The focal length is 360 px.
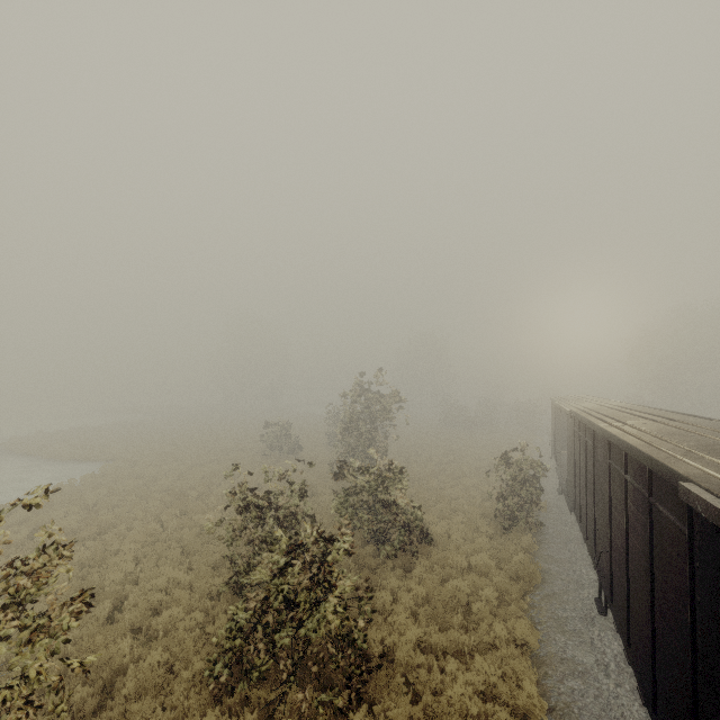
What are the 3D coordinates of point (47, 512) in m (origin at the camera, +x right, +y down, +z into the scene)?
(-13.87, 6.77, 15.99)

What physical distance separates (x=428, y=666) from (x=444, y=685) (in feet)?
2.22

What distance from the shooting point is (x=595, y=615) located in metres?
9.02

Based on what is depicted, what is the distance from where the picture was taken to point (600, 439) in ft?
27.4

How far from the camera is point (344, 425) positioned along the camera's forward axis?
811 inches

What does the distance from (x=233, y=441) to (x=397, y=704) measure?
29.7 m

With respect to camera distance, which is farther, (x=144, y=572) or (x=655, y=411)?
(x=144, y=572)

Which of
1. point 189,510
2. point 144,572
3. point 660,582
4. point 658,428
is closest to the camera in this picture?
point 660,582

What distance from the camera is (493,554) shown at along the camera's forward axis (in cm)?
1287

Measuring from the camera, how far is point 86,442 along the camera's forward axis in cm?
3091

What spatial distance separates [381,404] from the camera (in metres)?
20.5

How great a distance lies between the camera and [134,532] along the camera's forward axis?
1389cm

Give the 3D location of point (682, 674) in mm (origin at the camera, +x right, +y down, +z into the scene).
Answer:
(3560, 3473, 3977)

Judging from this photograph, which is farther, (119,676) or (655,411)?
(655,411)

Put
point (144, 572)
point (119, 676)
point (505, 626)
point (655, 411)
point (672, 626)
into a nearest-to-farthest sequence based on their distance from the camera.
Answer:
point (672, 626) → point (119, 676) → point (505, 626) → point (655, 411) → point (144, 572)

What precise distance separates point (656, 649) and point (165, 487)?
20.8 m

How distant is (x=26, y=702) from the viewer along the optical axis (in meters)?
4.48
